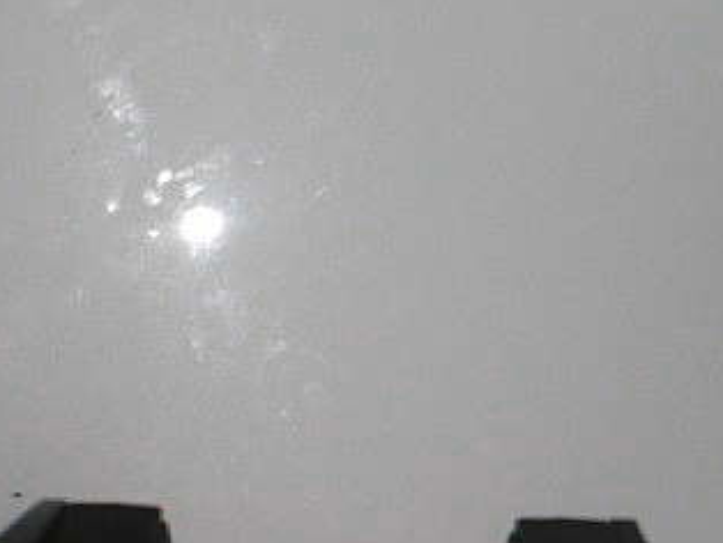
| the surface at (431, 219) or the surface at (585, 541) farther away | the surface at (431, 219) |
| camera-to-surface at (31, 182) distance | 42 centimetres |
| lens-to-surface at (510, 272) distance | 41 centimetres |
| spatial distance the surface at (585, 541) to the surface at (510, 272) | 30 centimetres |
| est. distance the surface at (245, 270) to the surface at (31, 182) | 9 centimetres |
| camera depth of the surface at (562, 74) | 44 centimetres |
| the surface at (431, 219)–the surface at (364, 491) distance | 10 centimetres |
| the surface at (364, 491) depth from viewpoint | 37 centimetres |
